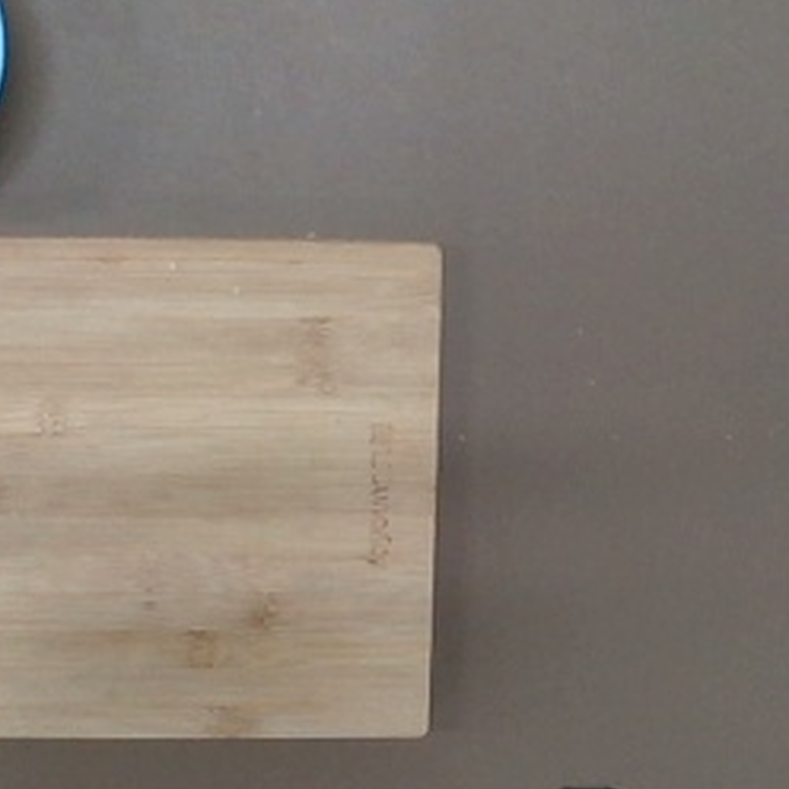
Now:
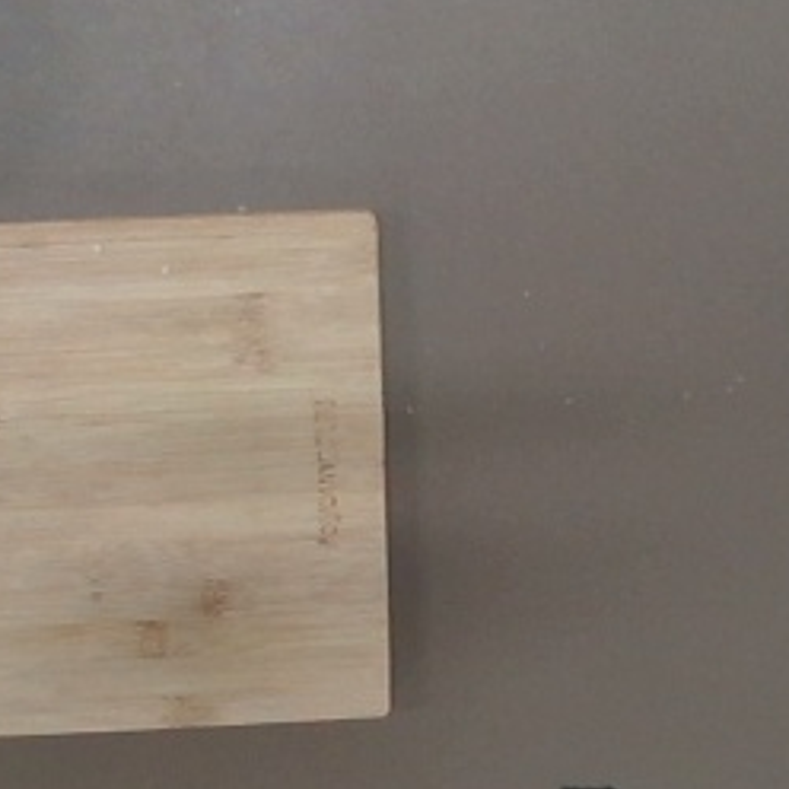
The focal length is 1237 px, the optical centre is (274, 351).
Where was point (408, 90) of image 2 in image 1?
[477, 131]
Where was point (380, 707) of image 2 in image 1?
[418, 727]
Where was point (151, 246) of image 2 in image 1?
[224, 267]
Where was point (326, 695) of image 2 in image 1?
[366, 712]
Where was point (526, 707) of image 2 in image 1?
[559, 735]
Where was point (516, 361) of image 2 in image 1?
[567, 396]
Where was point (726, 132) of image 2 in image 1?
[779, 186]
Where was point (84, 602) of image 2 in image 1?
[137, 610]
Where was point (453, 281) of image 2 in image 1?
[510, 316]
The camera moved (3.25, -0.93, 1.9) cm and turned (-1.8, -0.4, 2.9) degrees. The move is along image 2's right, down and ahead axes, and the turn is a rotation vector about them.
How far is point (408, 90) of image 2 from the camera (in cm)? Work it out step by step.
Match in image 1: (477, 131)
Lens distortion: small
Without the rotation = (477, 131) rotated by (1.8, 0.4, -2.9) degrees = (475, 80)
Parallax in x = 475 - 408 = 67 px
Pixels from centre = 475 - 274 = 201 px
Depth = (focal length * move right - pixels from centre * move ahead) / parallax = (1237 * 3.25 - 201 * 1.9) / 67 = (4020.25 - 381.9) / 67 = 3638.35 / 67 = 54.3 cm
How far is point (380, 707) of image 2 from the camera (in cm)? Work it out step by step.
Match in image 1: (418, 727)
Lens distortion: small
Without the rotation = (418, 727) rotated by (1.8, 0.4, -2.9) degrees = (443, 677)
Parallax in x = 443 - 380 = 63 px
Pixels from centre = 443 - 274 = 169 px
Depth = (focal length * move right - pixels from centre * move ahead) / parallax = (1237 * 3.25 - 169 * 1.9) / 63 = (4020.25 - 321.1) / 63 = 3699.15 / 63 = 58.7 cm
